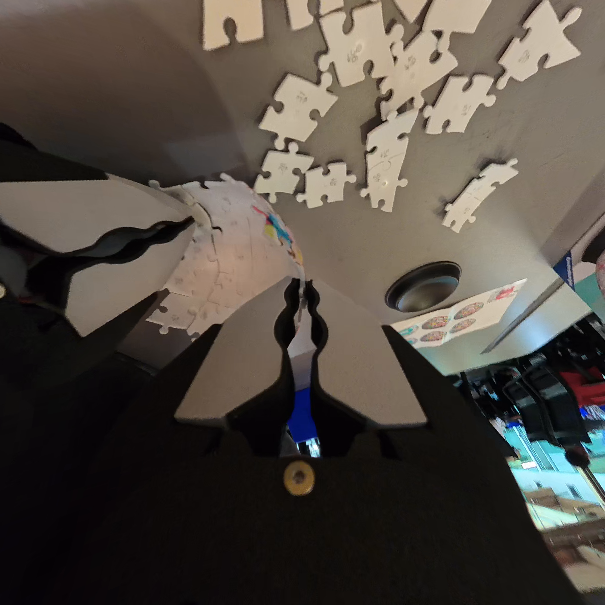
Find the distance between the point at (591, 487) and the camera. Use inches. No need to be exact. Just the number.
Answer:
160
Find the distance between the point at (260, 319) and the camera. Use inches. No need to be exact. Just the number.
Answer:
4
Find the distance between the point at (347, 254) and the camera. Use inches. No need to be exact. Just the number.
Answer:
9
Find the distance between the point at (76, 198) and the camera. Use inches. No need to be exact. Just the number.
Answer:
4
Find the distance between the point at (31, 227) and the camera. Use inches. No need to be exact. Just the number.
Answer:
4
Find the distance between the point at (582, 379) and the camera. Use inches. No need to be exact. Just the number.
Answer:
84
